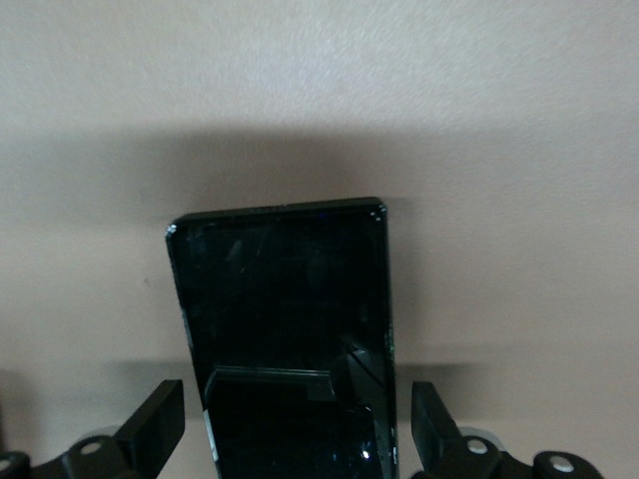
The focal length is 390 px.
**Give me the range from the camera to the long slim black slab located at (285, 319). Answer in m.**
approx. 0.129 metres

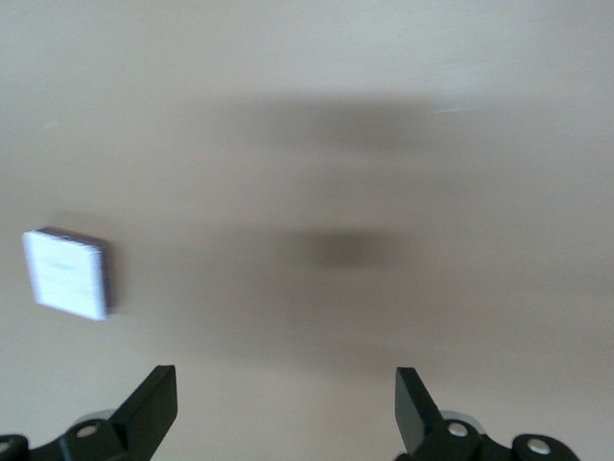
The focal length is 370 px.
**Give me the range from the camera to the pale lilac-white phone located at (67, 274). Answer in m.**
approx. 0.361 metres

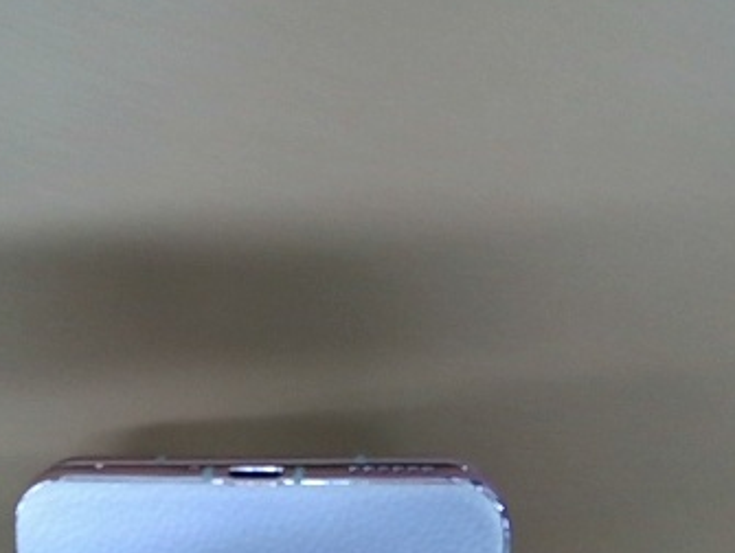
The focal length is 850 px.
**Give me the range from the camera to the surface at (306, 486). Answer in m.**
approx. 0.121 metres

